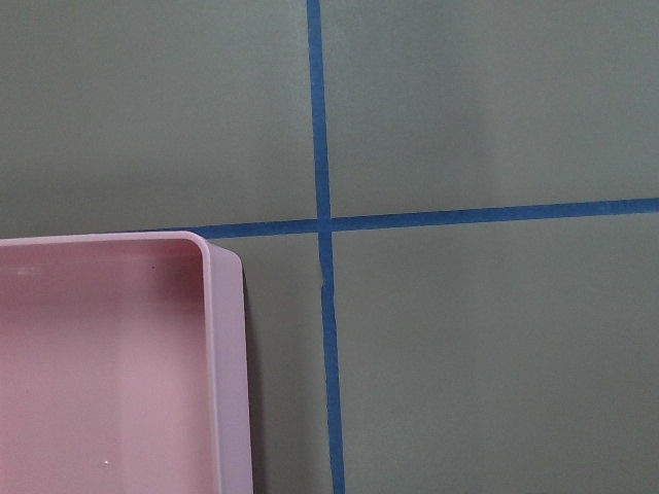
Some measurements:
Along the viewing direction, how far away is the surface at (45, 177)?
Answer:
37.6 cm
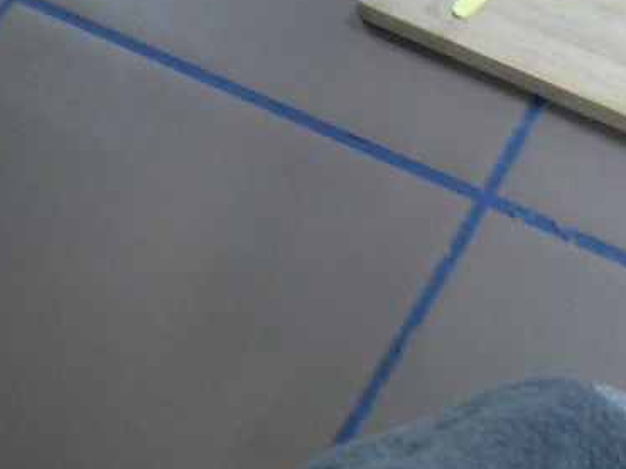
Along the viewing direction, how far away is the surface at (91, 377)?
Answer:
47.9 cm
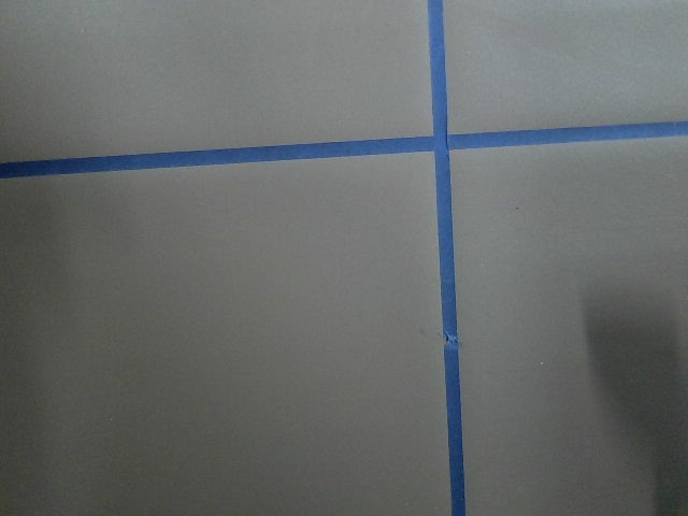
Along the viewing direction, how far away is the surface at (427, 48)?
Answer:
33.0 cm
